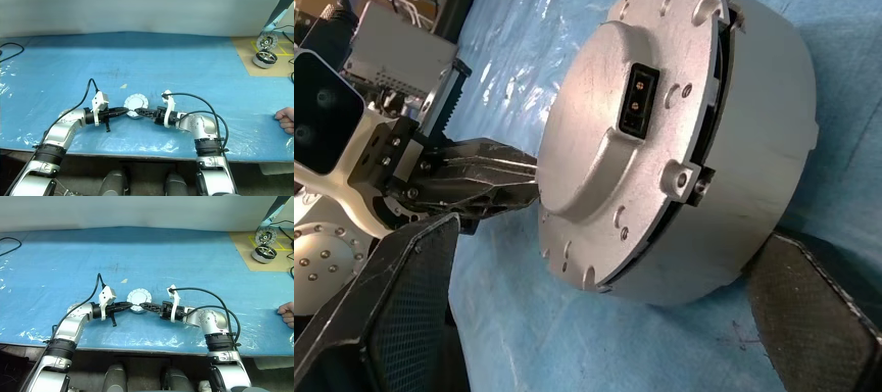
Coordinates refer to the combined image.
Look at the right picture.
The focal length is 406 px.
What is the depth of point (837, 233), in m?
0.090
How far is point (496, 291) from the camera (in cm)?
23.4
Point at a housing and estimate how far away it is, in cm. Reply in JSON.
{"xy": [688, 143], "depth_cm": 7.2}
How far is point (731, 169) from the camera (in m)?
0.075
